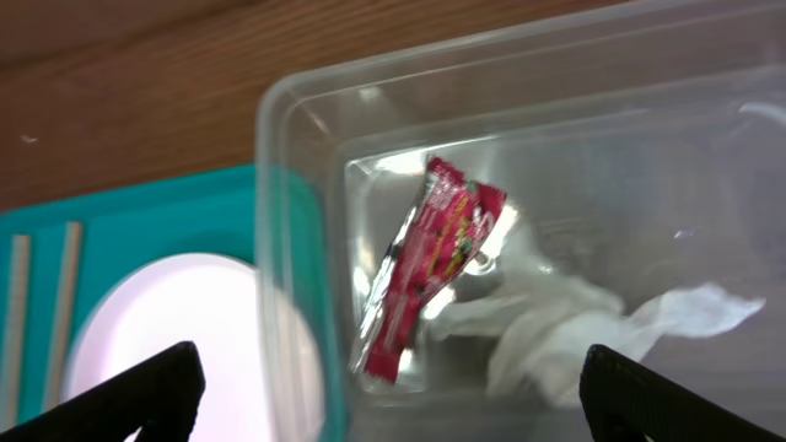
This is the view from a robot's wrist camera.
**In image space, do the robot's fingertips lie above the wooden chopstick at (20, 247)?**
No

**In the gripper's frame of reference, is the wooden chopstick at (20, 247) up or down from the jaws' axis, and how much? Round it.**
Down 9 centimetres

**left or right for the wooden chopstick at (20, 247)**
Left

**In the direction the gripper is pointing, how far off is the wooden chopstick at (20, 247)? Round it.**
21 centimetres

